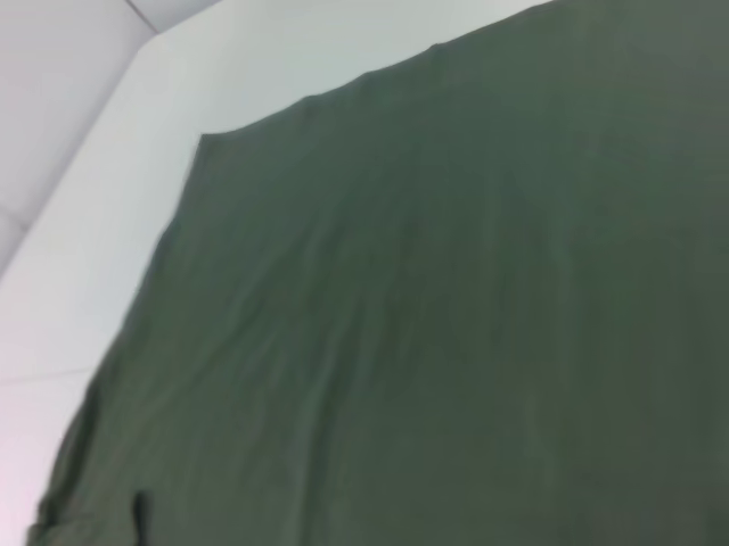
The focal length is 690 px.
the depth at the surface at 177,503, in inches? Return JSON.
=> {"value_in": 17.2}
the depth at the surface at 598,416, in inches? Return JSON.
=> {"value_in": 12.4}
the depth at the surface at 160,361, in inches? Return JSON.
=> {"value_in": 21.3}
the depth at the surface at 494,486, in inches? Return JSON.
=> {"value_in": 12.7}
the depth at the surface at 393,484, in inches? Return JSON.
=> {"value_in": 14.0}
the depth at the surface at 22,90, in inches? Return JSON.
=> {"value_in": 35.4}
